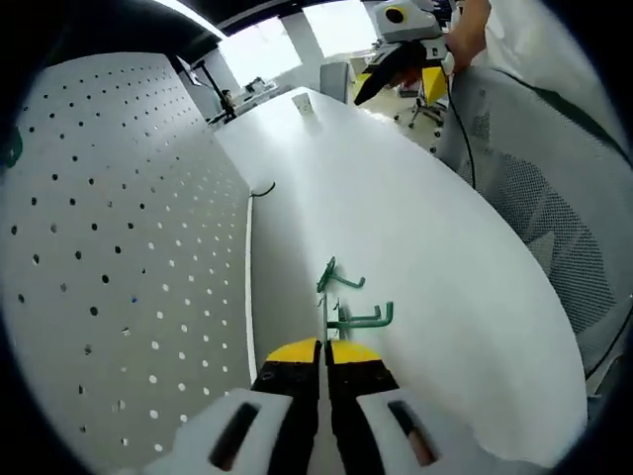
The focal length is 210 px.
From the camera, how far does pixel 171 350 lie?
4.34 inches

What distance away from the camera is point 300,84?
408.7 cm

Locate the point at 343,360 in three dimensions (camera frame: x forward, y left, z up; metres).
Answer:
(0.079, -0.010, -0.051)

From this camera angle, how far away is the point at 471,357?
5.14 inches

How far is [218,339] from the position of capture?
0.168m

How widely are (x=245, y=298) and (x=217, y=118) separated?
2003 mm

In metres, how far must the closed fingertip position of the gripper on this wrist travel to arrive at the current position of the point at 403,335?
0.102

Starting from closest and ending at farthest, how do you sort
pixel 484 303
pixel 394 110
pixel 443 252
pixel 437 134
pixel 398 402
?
1. pixel 398 402
2. pixel 484 303
3. pixel 443 252
4. pixel 437 134
5. pixel 394 110

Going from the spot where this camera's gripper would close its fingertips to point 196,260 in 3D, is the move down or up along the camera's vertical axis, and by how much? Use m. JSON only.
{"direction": "up", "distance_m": 0.031}

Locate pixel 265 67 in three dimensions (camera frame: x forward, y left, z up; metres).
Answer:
(3.534, 1.268, 4.091)

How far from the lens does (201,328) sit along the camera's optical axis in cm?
15.4

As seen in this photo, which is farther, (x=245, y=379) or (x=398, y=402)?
(x=245, y=379)

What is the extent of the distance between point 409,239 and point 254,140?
0.730 metres

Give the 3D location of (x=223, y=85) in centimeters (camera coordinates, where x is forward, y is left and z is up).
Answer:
(346.3, 223.8, 362.2)

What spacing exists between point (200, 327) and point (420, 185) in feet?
1.078

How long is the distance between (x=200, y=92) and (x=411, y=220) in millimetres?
4876

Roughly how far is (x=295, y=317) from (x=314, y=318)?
23mm

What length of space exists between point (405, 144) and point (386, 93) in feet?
11.914

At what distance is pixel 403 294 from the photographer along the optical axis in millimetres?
197

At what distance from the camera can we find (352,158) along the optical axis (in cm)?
38.5

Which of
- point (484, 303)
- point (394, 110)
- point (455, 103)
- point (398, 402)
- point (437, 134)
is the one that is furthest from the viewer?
point (394, 110)

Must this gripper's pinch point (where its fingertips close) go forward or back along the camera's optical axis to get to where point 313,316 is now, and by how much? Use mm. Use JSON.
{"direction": "forward", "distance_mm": 94}

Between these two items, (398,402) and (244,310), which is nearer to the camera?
(398,402)

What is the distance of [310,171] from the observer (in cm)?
40.5

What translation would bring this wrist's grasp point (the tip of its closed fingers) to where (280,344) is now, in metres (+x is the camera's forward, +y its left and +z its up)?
(0.083, 0.040, -0.063)

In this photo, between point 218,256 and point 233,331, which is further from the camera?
point 218,256

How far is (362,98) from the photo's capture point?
0.195 metres
